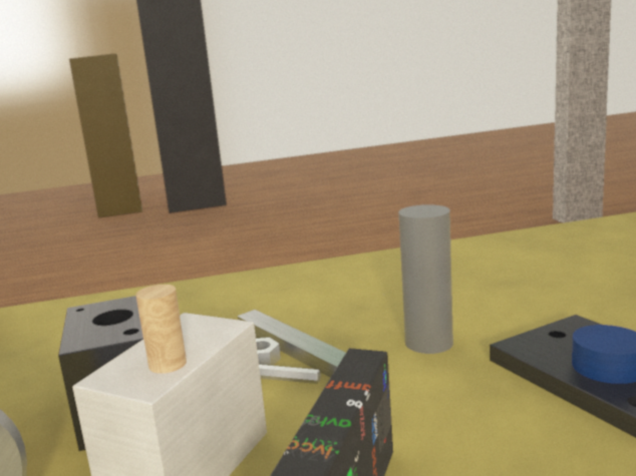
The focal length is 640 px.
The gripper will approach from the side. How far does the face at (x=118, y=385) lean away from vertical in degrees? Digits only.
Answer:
90
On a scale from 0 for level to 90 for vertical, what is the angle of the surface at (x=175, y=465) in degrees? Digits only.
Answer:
90
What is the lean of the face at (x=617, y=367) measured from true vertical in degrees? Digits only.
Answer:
0
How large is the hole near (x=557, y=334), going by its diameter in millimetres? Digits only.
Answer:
9
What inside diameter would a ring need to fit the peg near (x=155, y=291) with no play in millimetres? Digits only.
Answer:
16
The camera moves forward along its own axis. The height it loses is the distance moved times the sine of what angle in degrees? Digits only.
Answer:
17
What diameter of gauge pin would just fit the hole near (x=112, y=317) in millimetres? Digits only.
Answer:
22
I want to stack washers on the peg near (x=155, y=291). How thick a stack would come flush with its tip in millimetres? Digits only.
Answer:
32
